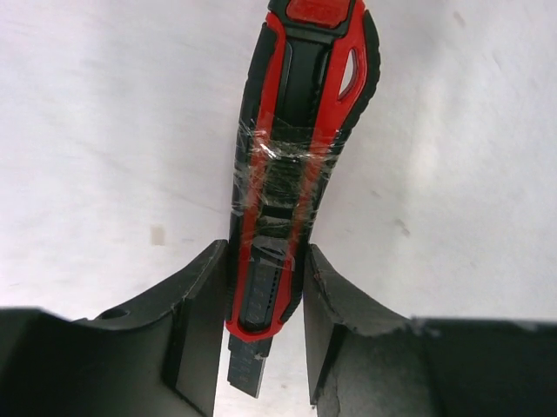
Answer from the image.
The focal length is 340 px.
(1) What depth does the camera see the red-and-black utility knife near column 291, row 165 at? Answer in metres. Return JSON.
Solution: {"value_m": 0.114}
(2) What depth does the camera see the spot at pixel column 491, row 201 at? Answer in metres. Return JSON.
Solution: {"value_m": 0.166}
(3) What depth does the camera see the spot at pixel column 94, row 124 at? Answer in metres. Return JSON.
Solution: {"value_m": 0.177}
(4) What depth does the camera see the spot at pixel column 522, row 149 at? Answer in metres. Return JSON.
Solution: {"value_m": 0.157}
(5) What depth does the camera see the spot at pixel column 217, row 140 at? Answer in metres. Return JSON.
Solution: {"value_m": 0.172}
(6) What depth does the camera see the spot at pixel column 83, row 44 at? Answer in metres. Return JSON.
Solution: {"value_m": 0.165}
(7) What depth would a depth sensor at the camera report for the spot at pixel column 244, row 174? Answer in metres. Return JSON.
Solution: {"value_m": 0.118}
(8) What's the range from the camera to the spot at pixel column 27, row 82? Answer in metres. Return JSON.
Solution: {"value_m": 0.174}
